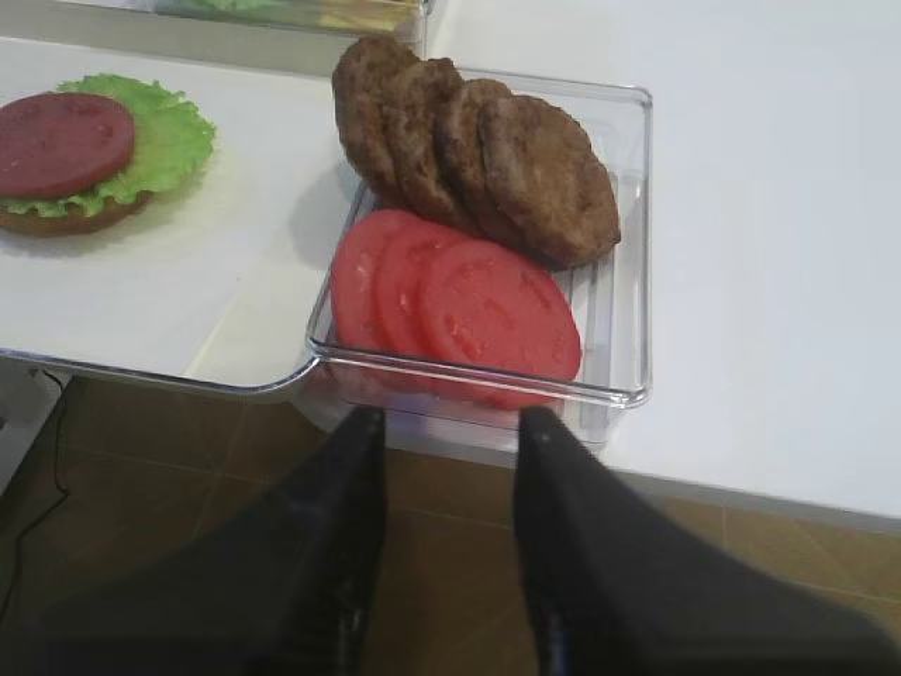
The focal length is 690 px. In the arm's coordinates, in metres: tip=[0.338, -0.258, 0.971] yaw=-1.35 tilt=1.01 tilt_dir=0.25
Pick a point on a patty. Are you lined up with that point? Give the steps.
Patty: pixel (549, 182)
Going straight down, the gripper lands at: (470, 641)
Offset right in the image: about 0.041 m
Offset up in the image: about 0.193 m
Image right, in the arm's axes = (cos(yaw), sin(yaw)) = (cos(-1.35), sin(-1.35)) = (0.219, -0.976)
Image up, in the arm's axes = (-sin(yaw), cos(yaw)) = (0.976, 0.219)
Move = offset right * image right + offset up * image up = 0.041 * (0.219, -0.976) + 0.193 * (0.976, 0.219) = (0.197, 0.002) m
Target = tip + move = (0.338, -0.258) + (0.197, 0.002) = (0.535, -0.256) m
Length of the move = sqrt(0.197^2 + 0.002^2) = 0.197 m
Lined up (within 0.02 m)? 0.197 >= 0.02, so no
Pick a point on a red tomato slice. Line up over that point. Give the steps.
Red tomato slice: pixel (493, 310)
Going straight down, the gripper lands at: (470, 641)
Offset right in the image: about 0.012 m
Offset up in the image: about 0.122 m
Image right, in the arm's axes = (cos(yaw), sin(yaw)) = (cos(-1.35), sin(-1.35)) = (0.219, -0.976)
Image up, in the arm's axes = (-sin(yaw), cos(yaw)) = (0.976, 0.219)
Move = offset right * image right + offset up * image up = 0.012 * (0.219, -0.976) + 0.122 * (0.976, 0.219) = (0.122, 0.015) m
Target = tip + move = (0.338, -0.258) + (0.122, 0.015) = (0.460, -0.243) m
Length of the move = sqrt(0.122^2 + 0.015^2) = 0.123 m
Already lined up (within 0.02 m)? 0.123 >= 0.02, so no
